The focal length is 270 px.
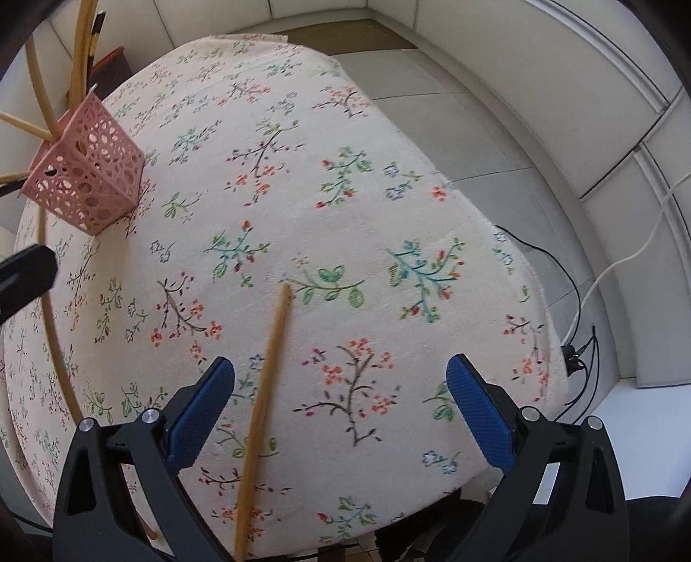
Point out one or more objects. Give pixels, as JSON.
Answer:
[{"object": "holder", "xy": [91, 172]}]

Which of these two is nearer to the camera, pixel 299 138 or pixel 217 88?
pixel 299 138

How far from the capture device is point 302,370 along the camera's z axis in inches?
5.21

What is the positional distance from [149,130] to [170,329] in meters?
0.23

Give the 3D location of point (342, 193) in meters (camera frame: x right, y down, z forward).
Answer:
(0.001, -0.057, 0.159)

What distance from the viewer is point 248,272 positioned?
0.15 m

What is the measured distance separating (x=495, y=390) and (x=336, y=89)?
248mm

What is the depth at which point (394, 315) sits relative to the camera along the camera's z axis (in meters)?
0.14

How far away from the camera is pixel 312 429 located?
0.12m

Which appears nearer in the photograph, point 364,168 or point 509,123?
point 364,168

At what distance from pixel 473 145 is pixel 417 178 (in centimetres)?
49.2

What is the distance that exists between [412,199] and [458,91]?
27.87 inches

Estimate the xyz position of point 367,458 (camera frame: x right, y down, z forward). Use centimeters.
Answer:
(1.4, 9.0, 11.8)

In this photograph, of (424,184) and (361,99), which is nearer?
(424,184)

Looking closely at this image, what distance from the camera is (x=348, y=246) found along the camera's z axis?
150mm

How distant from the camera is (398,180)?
6.30 inches

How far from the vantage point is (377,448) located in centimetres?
12.0

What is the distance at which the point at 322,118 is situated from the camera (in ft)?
0.59
